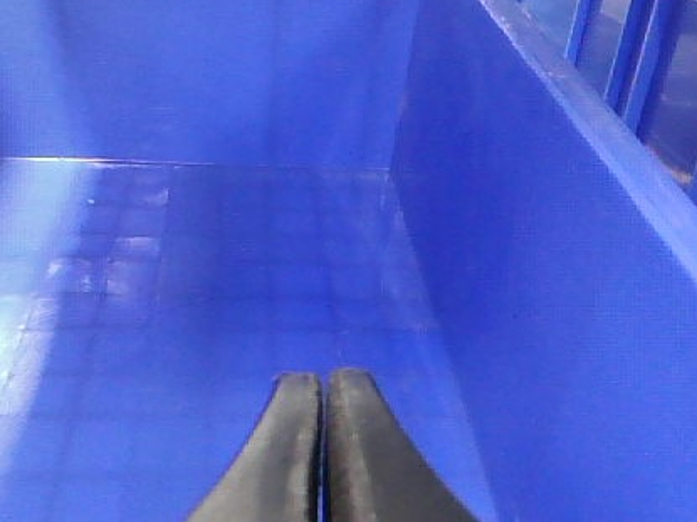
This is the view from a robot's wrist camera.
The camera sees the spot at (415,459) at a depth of 0.094 m.
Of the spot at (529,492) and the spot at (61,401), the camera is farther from the spot at (61,401).
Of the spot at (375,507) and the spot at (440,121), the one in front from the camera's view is the spot at (375,507).
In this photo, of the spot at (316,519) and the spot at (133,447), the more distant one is the spot at (133,447).
